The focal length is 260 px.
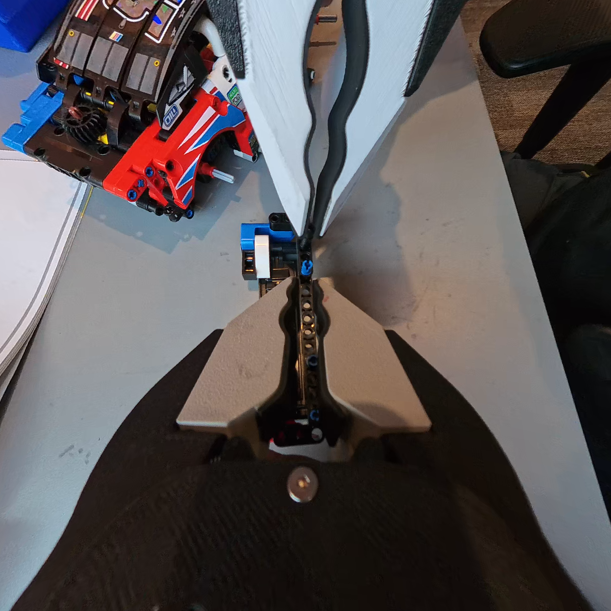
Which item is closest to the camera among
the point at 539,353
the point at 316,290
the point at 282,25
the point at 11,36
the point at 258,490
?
the point at 258,490

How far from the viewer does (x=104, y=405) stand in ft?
0.49

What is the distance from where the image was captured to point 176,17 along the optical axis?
0.13m

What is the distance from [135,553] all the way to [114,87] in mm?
198

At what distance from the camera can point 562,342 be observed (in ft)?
0.54

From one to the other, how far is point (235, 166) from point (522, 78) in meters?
1.55

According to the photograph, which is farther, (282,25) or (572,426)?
(572,426)

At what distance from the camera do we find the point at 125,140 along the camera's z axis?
0.14 meters

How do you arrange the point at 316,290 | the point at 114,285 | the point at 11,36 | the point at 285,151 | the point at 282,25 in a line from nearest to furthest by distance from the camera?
the point at 282,25 → the point at 285,151 → the point at 316,290 → the point at 114,285 → the point at 11,36

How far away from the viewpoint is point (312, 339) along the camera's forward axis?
13.0cm

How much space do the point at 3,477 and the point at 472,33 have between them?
1.89 m

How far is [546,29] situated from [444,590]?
1.349ft

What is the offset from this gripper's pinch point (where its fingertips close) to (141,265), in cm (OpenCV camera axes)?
(-11.0, -1.2, 2.1)

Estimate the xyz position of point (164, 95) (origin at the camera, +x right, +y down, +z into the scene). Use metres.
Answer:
(-0.073, -0.109, 0.133)

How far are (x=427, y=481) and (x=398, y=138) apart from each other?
0.22m

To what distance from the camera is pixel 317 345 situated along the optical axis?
130 millimetres

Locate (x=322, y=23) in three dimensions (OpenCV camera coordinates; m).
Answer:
(0.015, -0.251, 0.229)

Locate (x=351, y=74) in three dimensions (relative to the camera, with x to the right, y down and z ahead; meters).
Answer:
(0.017, -0.085, 0.094)

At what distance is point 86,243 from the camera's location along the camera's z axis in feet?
0.59

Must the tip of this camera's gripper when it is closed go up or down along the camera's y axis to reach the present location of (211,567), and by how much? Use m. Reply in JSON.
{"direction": "down", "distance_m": 0.056}

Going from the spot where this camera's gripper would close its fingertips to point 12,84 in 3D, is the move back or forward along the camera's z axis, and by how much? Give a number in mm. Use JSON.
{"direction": "forward", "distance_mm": 71}

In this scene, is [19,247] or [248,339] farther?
[19,247]

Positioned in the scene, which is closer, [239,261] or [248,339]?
[248,339]

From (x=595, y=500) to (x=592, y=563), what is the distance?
2.7cm

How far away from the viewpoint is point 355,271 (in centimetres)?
16.7

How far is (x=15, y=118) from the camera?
21.2cm

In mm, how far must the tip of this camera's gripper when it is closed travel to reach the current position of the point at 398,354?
81
